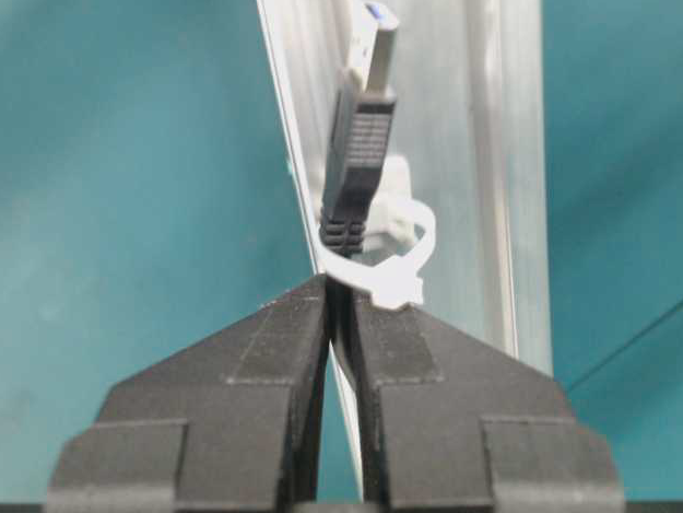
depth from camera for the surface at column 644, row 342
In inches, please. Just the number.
9.3
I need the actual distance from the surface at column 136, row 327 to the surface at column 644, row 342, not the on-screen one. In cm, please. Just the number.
16.3
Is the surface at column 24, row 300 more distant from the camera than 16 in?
no
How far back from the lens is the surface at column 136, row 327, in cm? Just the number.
20.7
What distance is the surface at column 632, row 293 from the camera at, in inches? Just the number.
8.9
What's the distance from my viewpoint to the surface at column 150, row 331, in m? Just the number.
0.208
